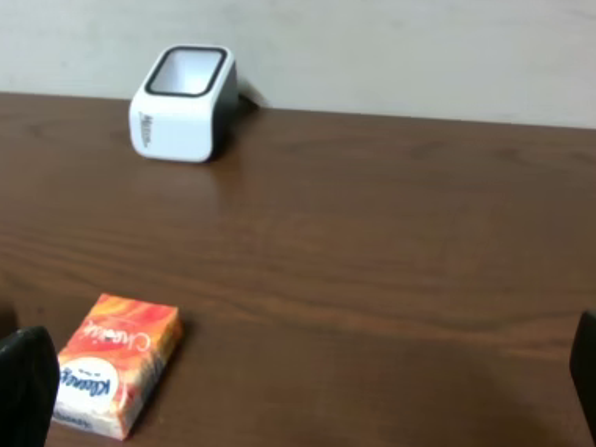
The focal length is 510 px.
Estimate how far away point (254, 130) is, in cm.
58.1
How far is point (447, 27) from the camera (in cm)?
54.9
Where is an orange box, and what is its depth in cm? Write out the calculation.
Location: (116, 352)
Edge pixels: (70, 341), (154, 383)
Size in pixels = √((154 - 70)² + (383 - 341)²) = 94 px
True size ≈ 5.2 cm
Depth = focal length × true size / size in pixels = 510 × 5.2 / 94 = 28.2 cm
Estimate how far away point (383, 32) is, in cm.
56.6
